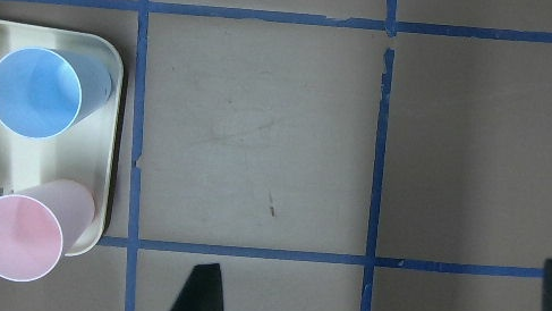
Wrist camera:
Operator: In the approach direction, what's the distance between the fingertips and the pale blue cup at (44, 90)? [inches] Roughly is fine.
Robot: Approximately 13 inches
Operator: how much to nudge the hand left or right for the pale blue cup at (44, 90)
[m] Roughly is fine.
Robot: Left: 0.29 metres
